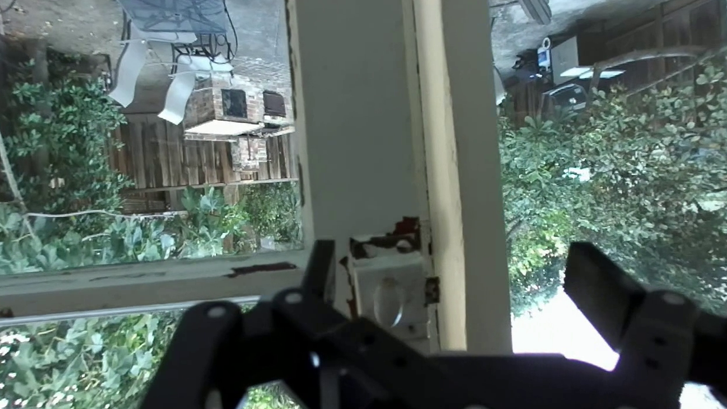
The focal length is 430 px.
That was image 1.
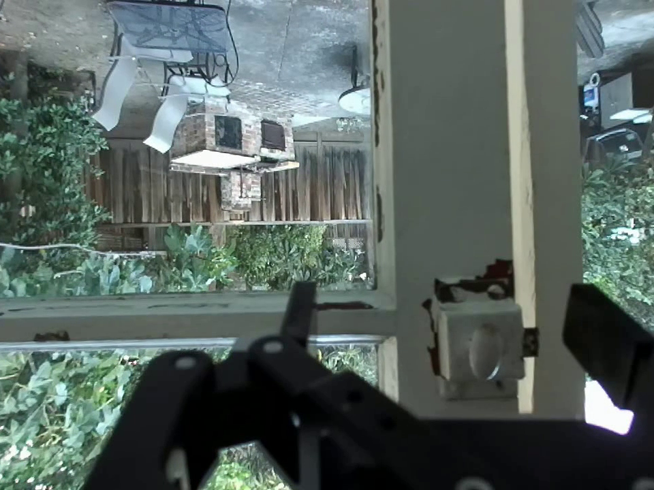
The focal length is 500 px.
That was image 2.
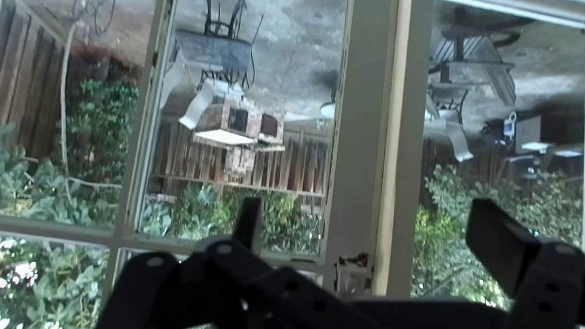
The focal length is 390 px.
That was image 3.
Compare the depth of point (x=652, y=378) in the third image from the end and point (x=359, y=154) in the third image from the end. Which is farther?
Depth comparison of point (x=652, y=378) in the third image from the end and point (x=359, y=154) in the third image from the end: the farther is point (x=359, y=154) in the third image from the end.

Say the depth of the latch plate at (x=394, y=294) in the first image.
The range from the camera to the latch plate at (x=394, y=294) in the first image is 16.4 centimetres.

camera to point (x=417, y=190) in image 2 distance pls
In camera coordinates, point (x=417, y=190) in image 2 has a depth of 19.5 centimetres.

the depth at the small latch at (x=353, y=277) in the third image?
Seen from the camera, the small latch at (x=353, y=277) in the third image lies at a depth of 40.5 centimetres.

